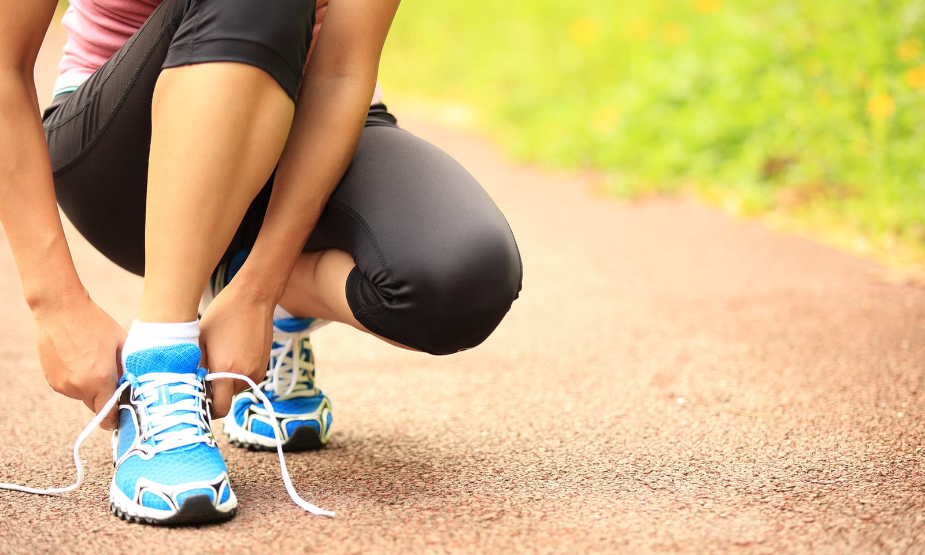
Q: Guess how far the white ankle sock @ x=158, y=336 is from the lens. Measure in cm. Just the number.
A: 109.9
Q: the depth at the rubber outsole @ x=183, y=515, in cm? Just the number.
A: 107.4
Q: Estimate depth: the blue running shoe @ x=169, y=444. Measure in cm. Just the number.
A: 109.3
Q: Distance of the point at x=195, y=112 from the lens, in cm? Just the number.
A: 106.3
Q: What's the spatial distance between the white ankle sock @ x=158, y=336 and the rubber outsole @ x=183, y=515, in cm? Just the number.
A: 15.1
